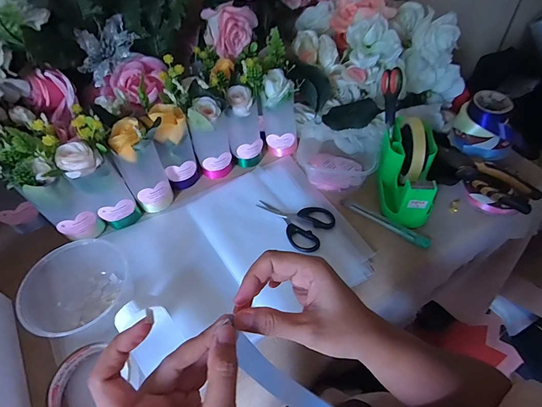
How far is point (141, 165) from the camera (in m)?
0.44
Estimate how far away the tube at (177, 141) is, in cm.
48.7
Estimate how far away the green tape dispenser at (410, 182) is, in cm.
47.9
